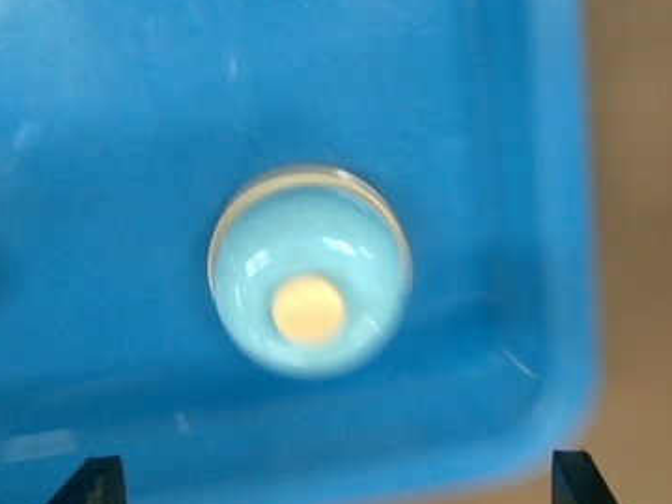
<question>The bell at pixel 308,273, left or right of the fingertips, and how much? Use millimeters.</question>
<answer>Looks like 11 millimeters to the left.</answer>
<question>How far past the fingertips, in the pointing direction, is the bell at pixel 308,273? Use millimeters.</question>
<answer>Around 49 millimeters to go.</answer>
